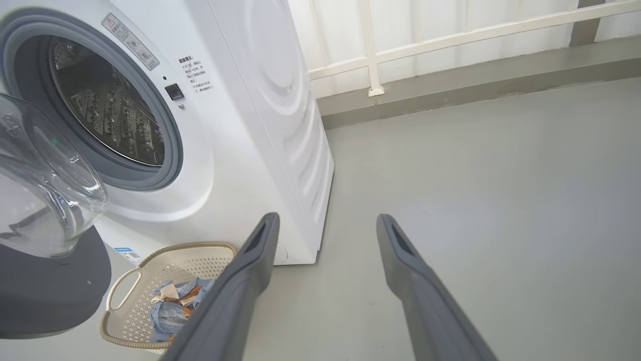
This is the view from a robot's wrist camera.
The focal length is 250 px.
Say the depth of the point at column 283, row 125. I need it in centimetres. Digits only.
50.3
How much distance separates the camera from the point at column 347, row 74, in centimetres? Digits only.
118.7
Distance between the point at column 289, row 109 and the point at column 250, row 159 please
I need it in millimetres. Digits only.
177
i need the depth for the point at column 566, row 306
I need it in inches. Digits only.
15.7
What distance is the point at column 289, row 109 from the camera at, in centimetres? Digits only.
53.8
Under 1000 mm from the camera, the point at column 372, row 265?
Yes.
